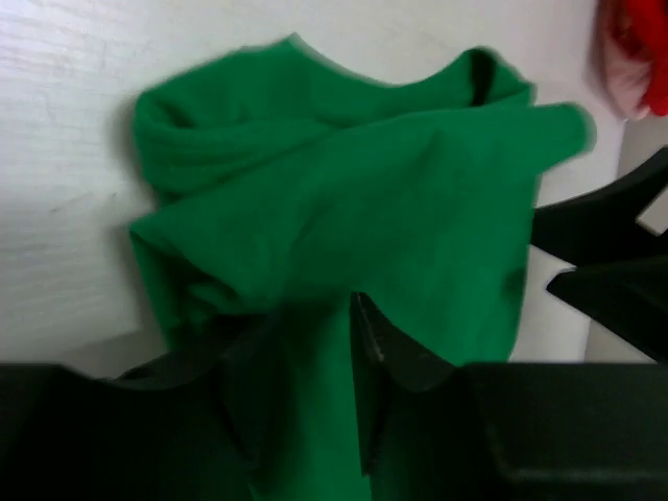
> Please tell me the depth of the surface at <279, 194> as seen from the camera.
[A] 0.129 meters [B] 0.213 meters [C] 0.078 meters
[A] 0.129 meters
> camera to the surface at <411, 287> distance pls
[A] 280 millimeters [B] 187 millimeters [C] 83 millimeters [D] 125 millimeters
[B] 187 millimeters
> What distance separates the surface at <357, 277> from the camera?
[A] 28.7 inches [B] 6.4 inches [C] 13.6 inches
[B] 6.4 inches
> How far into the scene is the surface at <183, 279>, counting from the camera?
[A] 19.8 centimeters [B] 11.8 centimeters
[B] 11.8 centimeters
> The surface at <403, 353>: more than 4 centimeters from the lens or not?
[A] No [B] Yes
[B] Yes
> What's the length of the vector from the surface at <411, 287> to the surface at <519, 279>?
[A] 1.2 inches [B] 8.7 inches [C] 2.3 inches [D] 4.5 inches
[D] 4.5 inches
